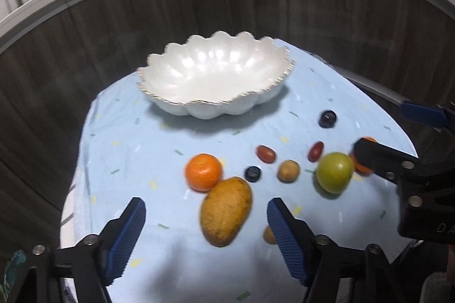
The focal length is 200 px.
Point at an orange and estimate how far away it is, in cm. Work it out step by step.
Position in the image: (203, 172)
Edge pixels: (188, 186), (217, 158)
Size in pixels = sqrt((217 - 188)^2 + (186 - 158)^2) = 40 px
Physical size: about 4.6 cm
Distance from the camera = focal length * physical size / size in pixels = 200 * 4.6 / 40 = 23.0 cm
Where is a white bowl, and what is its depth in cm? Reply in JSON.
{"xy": [176, 95], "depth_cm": 37.0}
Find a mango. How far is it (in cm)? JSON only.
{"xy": [227, 211], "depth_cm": 18.4}
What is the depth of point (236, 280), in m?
0.162
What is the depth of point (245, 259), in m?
0.176
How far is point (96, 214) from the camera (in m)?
0.233
